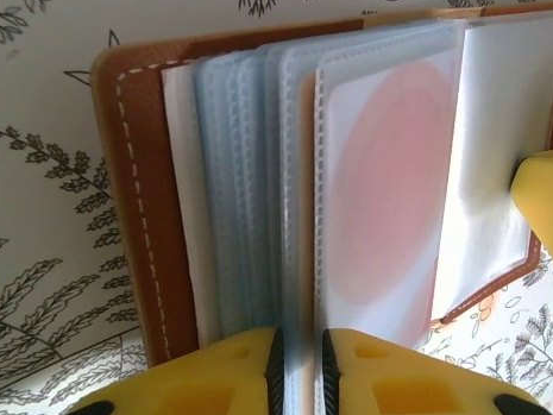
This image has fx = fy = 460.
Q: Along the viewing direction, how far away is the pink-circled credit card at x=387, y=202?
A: 0.102 m
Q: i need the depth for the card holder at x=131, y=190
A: 0.081 m
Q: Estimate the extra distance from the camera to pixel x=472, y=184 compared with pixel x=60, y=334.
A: 0.046 m
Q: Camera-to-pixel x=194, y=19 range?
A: 0.084 m
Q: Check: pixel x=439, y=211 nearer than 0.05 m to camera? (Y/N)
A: N
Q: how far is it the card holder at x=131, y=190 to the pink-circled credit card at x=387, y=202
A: 0.054 m
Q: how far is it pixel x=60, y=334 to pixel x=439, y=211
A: 0.092 m
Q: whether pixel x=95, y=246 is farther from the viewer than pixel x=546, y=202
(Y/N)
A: N
